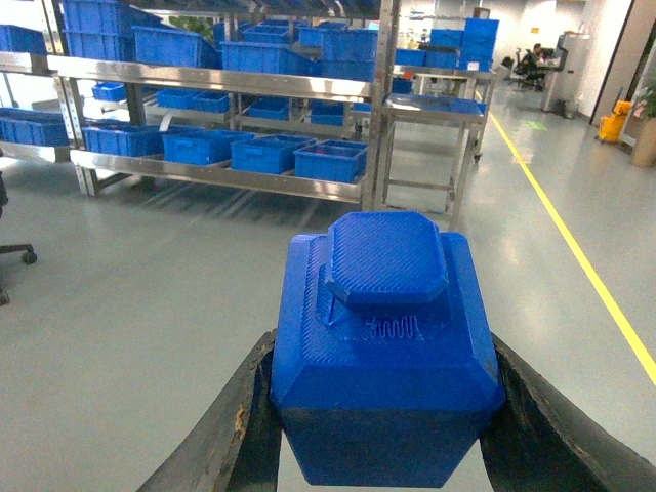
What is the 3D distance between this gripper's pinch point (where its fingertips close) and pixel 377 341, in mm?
27

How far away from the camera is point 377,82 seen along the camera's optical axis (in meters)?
2.06

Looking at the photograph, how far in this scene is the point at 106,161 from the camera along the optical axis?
97.36 inches

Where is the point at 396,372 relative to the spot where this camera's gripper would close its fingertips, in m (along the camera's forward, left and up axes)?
(-0.028, -0.002, 0.002)

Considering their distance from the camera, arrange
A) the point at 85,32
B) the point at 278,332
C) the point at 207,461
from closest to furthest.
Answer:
the point at 207,461
the point at 278,332
the point at 85,32

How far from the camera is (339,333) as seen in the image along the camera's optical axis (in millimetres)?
76

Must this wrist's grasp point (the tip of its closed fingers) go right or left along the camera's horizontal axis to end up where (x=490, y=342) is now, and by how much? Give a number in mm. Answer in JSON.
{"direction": "right", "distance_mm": 20}

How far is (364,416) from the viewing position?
0.08 m

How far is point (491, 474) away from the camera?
0.07m

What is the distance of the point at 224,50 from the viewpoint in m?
2.10

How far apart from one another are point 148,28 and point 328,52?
0.95m

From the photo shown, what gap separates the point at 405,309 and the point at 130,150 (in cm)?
271.2

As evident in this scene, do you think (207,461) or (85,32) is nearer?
(207,461)

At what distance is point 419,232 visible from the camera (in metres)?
0.08

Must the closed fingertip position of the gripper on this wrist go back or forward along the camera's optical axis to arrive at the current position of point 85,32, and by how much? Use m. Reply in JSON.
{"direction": "forward", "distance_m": 2.067}

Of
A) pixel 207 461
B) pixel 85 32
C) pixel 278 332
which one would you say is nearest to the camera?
pixel 207 461

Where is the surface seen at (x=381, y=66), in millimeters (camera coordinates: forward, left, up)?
(2031, -218, 931)

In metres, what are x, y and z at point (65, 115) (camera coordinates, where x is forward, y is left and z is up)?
(2.452, 1.618, 0.833)

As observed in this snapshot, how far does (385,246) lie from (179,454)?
0.05 meters

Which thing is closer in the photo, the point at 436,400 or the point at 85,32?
the point at 436,400

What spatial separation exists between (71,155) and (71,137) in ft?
0.37

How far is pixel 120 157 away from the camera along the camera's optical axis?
2439 mm

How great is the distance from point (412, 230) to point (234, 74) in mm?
2254

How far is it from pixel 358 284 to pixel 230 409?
0.096ft

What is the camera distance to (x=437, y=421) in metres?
0.08

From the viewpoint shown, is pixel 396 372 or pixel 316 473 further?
pixel 316 473

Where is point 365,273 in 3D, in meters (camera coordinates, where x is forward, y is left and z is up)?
(0.072, -0.005, -0.003)
